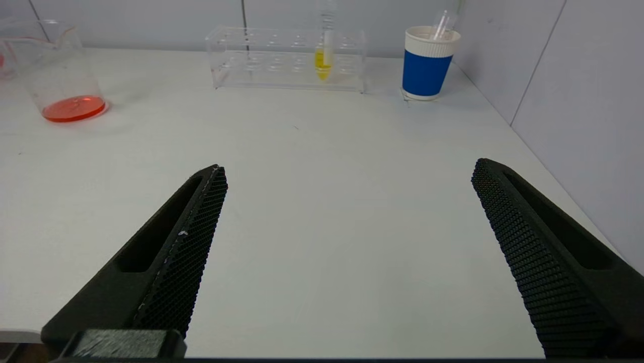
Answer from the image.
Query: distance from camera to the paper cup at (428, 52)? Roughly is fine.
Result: Approximately 45 cm.
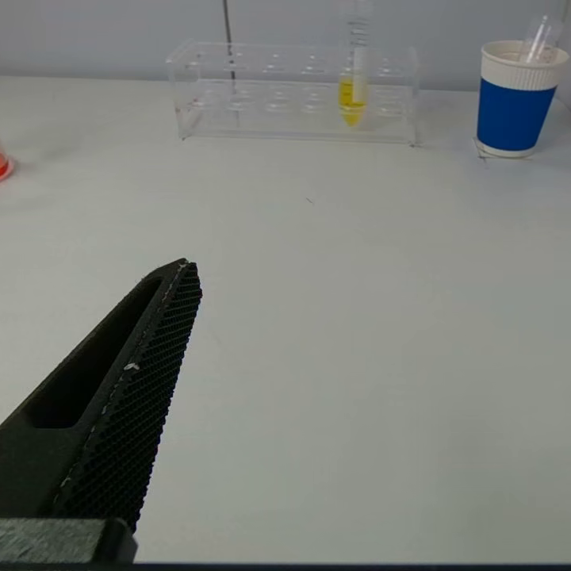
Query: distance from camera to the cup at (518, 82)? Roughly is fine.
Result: Approximately 45 cm.
